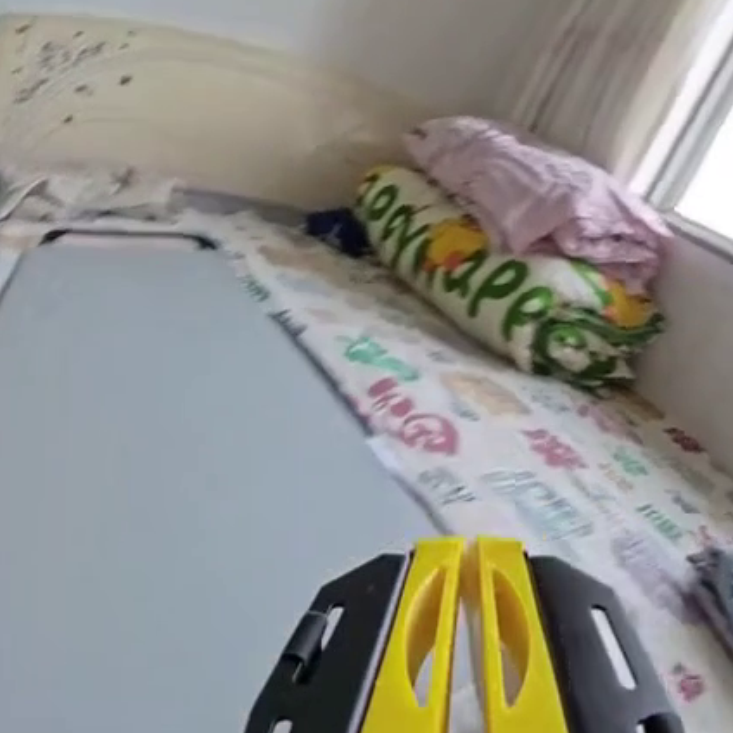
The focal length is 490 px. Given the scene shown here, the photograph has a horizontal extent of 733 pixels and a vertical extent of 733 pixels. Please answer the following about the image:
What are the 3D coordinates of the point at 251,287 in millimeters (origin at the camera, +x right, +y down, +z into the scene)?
(-343, -243, 1486)

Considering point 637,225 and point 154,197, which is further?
point 154,197

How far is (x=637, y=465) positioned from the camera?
1298 millimetres

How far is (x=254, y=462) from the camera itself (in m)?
0.705

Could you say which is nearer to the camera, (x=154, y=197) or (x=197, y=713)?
(x=197, y=713)

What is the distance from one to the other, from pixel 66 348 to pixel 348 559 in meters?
0.686

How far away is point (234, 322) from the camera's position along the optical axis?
1171 mm

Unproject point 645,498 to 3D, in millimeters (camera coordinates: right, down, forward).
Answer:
(740, 318, 1116)

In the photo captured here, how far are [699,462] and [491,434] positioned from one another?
1116mm

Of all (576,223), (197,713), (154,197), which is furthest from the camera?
(154,197)

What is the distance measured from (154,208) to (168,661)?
80.89 inches

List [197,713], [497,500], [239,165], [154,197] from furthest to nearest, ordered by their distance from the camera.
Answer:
[239,165] > [154,197] > [497,500] > [197,713]

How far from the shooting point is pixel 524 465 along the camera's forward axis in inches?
39.66

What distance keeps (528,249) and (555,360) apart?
415 millimetres

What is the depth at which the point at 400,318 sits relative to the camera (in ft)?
5.661

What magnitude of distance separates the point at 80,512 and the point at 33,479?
0.094m

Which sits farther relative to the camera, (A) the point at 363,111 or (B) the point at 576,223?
(A) the point at 363,111

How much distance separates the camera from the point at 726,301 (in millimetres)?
1707

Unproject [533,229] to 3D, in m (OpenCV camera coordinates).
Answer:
(0.562, -0.513, 1.682)

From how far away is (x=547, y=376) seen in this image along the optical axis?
1766 millimetres

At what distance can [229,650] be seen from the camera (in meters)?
0.410

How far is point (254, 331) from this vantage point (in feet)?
3.789

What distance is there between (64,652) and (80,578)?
9.2 cm
